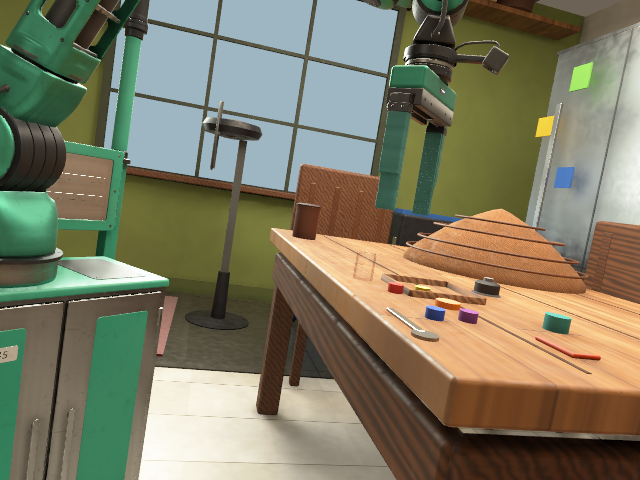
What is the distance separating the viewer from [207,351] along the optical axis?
272.8 cm

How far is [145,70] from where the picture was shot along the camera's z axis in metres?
3.73

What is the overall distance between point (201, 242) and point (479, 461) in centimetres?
362.2

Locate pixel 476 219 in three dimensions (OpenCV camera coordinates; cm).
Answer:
(52.5, -6.9, 162.7)

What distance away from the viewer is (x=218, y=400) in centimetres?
216.6

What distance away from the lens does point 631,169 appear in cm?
244.3

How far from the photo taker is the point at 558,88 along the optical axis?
3055mm

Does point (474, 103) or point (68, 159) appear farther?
point (474, 103)

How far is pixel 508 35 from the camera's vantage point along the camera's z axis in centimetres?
437.6

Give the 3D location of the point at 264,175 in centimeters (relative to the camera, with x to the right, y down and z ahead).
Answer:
(-46.1, -53.6, 403.4)

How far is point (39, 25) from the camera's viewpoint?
25.72 inches

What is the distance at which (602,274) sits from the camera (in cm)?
231.2

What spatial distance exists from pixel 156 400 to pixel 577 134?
267.5cm

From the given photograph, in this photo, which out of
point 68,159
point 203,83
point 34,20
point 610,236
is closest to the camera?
point 34,20

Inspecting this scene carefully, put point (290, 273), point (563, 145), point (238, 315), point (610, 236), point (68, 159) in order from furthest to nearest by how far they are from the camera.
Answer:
point (238, 315) > point (563, 145) > point (610, 236) > point (290, 273) > point (68, 159)

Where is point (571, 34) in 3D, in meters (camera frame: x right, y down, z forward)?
(2.219, -1.813, 4.279)

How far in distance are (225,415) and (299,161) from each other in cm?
248.7

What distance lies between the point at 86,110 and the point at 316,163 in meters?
1.83

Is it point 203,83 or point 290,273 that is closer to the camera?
point 290,273

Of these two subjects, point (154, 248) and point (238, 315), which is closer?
point (238, 315)

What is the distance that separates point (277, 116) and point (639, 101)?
2520 mm

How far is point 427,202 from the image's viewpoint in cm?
70.6

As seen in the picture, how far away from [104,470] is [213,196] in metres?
3.25
